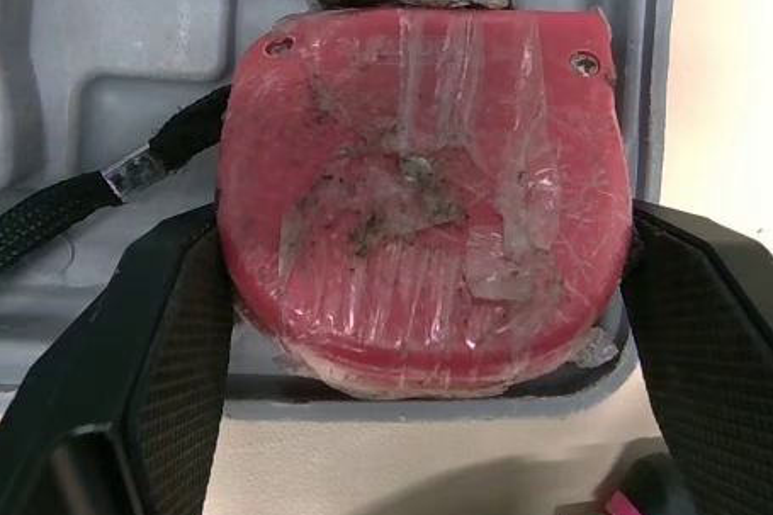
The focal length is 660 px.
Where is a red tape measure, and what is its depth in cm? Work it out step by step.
Pixel: (418, 209)
Edges: (220, 202), (631, 202)
Size in the image = 631 − 220 = 411 px
True size ≈ 5.5 cm
Depth = focal length × true size ÷ size in the image = 660 × 5.5 ÷ 411 = 8.8 cm
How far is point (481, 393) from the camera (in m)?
0.09
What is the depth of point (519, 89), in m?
0.09
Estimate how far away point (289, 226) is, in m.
0.09
